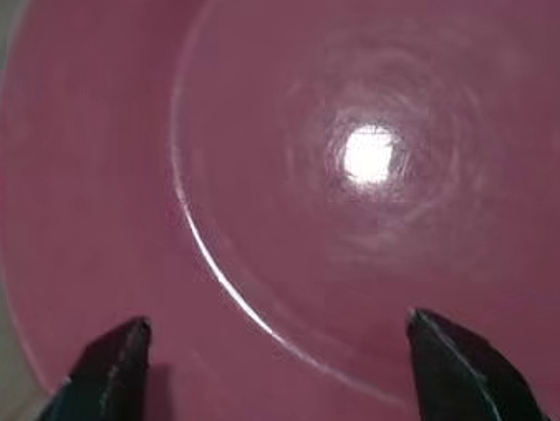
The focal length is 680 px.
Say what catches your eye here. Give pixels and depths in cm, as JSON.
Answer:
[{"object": "plate", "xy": [434, 106], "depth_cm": 13.9}]

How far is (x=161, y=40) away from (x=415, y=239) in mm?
79

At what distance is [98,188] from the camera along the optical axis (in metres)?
0.140

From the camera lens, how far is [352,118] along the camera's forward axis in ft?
0.467

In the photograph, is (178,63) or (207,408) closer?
(207,408)

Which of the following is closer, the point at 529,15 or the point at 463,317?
the point at 463,317

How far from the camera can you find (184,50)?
163mm

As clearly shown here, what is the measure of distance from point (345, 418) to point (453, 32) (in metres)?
0.085

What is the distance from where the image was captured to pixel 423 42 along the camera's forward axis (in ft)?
0.486

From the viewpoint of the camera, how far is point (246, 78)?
0.157 m

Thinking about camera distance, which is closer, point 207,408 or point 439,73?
point 207,408

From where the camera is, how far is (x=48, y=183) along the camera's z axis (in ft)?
0.456

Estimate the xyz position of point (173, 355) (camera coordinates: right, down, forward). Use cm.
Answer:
(-1.9, 2.6, 11.8)

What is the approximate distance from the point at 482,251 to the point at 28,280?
0.278 feet

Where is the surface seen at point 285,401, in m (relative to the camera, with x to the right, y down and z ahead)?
(0.001, 0.033, 0.115)

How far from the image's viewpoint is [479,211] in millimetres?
126

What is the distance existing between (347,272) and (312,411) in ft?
0.090

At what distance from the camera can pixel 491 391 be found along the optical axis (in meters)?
0.082
